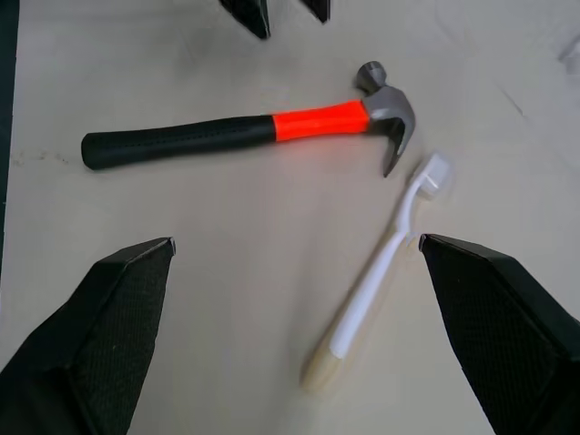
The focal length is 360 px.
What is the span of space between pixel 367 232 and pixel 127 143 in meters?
0.16

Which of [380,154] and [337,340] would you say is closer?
[337,340]

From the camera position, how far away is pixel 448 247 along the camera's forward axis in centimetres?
9.0

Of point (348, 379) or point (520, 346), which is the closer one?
point (520, 346)

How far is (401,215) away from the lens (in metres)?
0.23

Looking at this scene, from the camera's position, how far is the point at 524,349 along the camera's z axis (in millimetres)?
62

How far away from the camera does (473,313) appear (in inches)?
3.02

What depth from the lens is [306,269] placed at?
0.21 metres

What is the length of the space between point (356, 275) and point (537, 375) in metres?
0.15

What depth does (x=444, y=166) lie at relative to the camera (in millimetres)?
254

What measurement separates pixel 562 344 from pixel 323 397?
14.1 centimetres

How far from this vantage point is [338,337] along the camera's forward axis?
0.19m

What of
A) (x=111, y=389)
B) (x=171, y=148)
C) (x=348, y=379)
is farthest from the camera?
(x=171, y=148)

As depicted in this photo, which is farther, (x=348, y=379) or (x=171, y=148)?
(x=171, y=148)

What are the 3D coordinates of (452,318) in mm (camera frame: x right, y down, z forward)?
(39, 24, 86)

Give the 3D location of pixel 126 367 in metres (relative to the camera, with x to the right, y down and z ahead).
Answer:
(-0.032, 0.029, 0.069)

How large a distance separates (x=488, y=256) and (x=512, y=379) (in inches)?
0.94

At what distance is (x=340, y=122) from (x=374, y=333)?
143 millimetres

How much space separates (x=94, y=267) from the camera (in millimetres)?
73

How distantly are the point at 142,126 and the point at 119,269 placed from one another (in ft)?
0.69

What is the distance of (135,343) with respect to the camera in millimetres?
73

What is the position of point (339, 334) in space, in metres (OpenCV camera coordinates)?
(0.026, 0.061, 0.187)

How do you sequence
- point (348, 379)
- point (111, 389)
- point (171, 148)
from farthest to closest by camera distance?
point (171, 148)
point (348, 379)
point (111, 389)
